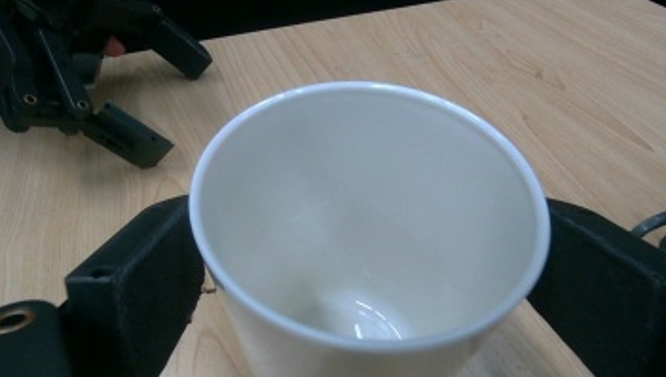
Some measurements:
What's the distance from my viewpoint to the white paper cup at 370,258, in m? around 0.144 m
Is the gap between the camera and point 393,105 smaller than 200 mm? yes
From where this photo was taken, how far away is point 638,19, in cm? around 39.0 cm
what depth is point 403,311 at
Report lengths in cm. around 14.8 cm
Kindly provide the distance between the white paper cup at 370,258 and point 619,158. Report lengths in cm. around 19.6 cm
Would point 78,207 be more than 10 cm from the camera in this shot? yes
